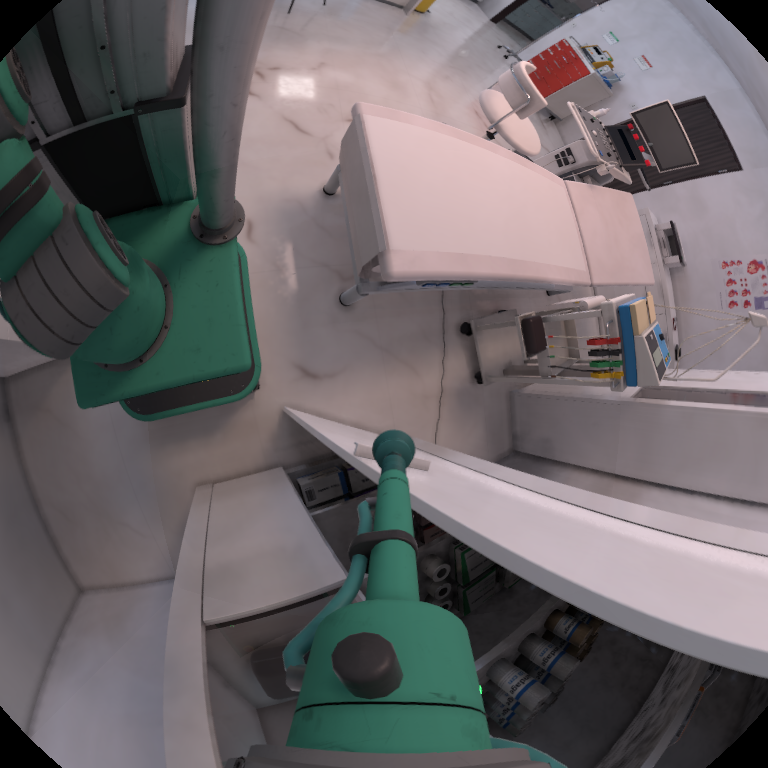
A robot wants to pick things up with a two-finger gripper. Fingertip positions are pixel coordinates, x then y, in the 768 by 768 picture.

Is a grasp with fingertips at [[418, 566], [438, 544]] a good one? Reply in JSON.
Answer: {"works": false, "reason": "slips"}

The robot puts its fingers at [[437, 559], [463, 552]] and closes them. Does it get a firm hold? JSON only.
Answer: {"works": false, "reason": "finger_hits_object"}

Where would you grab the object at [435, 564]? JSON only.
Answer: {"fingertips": [[422, 576], [443, 554]]}

